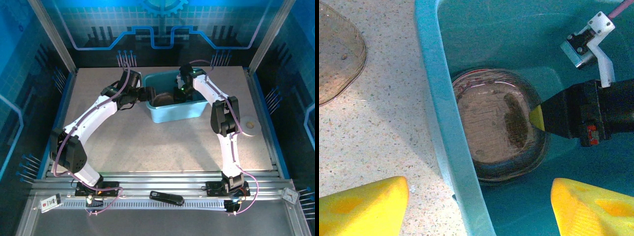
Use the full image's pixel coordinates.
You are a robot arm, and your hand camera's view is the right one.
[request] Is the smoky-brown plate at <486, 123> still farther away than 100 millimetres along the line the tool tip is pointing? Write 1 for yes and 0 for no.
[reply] 1
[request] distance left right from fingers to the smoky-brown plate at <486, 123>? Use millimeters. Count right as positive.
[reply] 10
